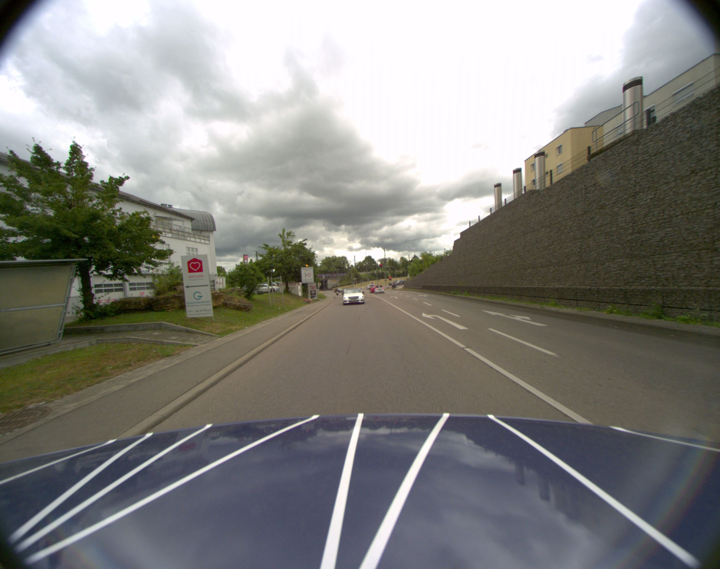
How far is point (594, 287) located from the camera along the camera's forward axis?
934 centimetres

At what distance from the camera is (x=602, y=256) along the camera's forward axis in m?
9.10

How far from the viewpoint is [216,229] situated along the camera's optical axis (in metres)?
45.0

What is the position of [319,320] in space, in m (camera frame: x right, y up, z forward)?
(-2.10, -1.67, 12.71)

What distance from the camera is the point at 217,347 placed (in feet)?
24.4

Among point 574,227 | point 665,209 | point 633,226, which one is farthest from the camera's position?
point 574,227

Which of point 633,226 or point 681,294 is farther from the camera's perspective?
point 633,226

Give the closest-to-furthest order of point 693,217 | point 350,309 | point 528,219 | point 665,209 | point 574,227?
point 693,217, point 665,209, point 574,227, point 528,219, point 350,309

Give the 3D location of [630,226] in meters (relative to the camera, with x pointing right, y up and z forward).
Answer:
(8.64, 1.94, 8.13)

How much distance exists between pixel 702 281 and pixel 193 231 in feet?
173

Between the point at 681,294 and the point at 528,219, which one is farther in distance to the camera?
the point at 528,219

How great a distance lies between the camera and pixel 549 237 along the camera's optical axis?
1203 centimetres

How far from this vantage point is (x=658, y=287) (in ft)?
23.7

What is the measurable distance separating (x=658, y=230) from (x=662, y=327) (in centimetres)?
283

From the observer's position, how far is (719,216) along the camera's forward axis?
234 inches

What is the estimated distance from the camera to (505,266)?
53.2ft

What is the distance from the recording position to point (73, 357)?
621cm

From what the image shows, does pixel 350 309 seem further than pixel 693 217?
Yes

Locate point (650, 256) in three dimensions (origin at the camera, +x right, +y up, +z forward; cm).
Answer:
(850, 91, 743)

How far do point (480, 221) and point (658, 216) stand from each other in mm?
17044

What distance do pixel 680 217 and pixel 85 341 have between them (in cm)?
1737

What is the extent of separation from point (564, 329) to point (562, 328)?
0.76 ft

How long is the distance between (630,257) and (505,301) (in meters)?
7.58
